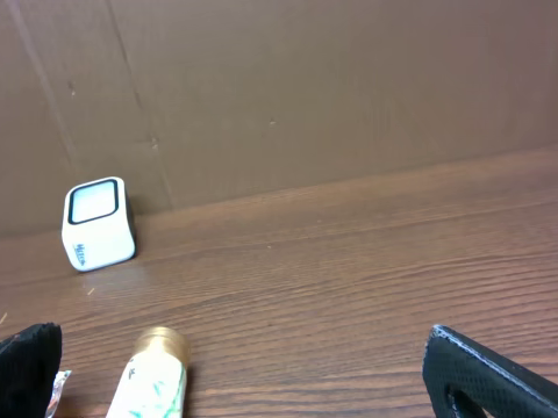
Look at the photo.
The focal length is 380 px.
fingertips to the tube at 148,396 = 0.203 metres
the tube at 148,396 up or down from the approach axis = down
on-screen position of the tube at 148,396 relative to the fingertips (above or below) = below
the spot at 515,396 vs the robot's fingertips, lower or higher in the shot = lower
